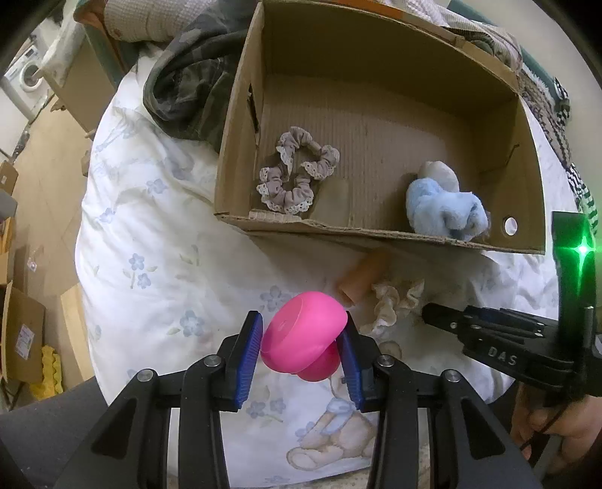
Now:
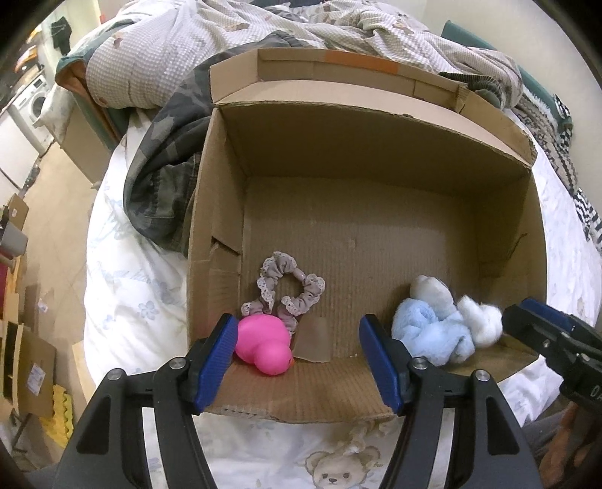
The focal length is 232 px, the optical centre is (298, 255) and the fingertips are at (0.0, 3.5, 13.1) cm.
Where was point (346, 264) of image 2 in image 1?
[359, 147]
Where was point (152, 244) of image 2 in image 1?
[165, 135]
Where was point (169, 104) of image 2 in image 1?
[195, 21]
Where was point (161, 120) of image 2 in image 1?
[189, 31]
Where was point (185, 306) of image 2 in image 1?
[198, 181]
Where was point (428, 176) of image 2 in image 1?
[429, 88]
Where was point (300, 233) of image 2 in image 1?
[316, 117]
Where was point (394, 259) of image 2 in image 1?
[401, 150]
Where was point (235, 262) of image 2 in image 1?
[254, 136]
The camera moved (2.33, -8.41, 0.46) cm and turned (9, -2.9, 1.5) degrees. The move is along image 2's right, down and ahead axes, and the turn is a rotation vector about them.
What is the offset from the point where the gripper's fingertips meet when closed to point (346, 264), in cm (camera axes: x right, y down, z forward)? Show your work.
Match in image 1: (359, 147)
Lens distortion: too large to triangulate
Estimated depth ≈ 21.1 cm
Right of the camera = (x − centre x) × depth ÷ focal length = (346 − 298) × 21.1 ÷ 232 = 4.4 cm
Down from the camera = (y − centre y) × depth ÷ focal length = (264 − 255) × 21.1 ÷ 232 = 0.8 cm
Offset = (right, down, depth) − fingertips = (4.4, 0.8, 21.1) − (0.0, 3.5, 13.1) = (4.4, -2.7, 8.0) cm
Would the fingertips close on that exact spot? no
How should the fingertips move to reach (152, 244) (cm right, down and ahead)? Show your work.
Match in image 1: (165, 135)
Lens distortion: too large to triangulate
Estimated depth ≈ 21.8 cm
Right of the camera ≈ -16.1 cm
Down from the camera ≈ -1.2 cm
Offset = (right, down, depth) − fingertips = (-16.1, -1.2, 21.8) − (0.0, 3.5, 13.1) = (-16.1, -4.7, 8.7) cm
Would the fingertips close on that exact spot? no
